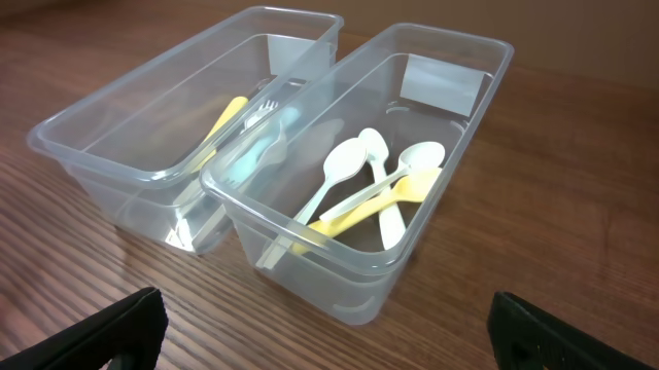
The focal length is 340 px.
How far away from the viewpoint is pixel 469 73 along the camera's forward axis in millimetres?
374

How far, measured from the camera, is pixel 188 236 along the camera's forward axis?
258mm

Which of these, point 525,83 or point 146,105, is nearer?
point 146,105

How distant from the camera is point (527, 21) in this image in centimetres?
48.2

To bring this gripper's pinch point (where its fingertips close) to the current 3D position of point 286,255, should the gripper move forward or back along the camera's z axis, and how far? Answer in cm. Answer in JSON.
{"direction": "forward", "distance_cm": 11.3}

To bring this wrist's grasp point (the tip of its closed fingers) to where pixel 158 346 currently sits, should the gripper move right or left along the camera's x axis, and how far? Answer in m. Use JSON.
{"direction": "left", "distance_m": 0.046}

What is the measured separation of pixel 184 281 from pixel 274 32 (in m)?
0.33

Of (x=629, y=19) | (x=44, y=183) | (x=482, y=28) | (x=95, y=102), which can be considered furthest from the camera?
(x=482, y=28)

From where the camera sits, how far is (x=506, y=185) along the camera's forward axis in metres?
0.33

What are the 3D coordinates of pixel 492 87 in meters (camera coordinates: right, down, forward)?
(0.147, -0.085, 0.293)

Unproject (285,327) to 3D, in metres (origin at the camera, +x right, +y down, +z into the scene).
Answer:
(-0.028, 0.100, 0.232)

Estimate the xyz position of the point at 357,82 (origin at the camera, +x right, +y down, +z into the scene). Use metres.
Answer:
(0.033, -0.107, 0.351)

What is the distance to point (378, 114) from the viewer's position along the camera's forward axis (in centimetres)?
40.8

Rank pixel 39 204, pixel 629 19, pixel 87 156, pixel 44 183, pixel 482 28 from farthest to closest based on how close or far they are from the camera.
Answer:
pixel 482 28 > pixel 629 19 > pixel 44 183 > pixel 39 204 > pixel 87 156

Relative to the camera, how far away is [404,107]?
0.43 meters

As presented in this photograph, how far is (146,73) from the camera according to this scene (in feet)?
1.01

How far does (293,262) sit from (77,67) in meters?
0.55

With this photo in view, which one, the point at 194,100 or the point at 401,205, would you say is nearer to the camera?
the point at 401,205

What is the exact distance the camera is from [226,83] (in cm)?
41.9

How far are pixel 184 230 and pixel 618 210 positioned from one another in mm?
383

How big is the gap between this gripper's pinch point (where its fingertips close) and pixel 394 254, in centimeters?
7.2

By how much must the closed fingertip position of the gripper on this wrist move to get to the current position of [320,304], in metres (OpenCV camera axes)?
(-0.004, 0.049, 0.136)

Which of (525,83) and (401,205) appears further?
(525,83)

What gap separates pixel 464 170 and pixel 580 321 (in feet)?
0.54

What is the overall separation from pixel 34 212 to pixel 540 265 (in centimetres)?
44.9

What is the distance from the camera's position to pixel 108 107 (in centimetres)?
28.2

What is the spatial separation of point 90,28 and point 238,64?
17.60 inches
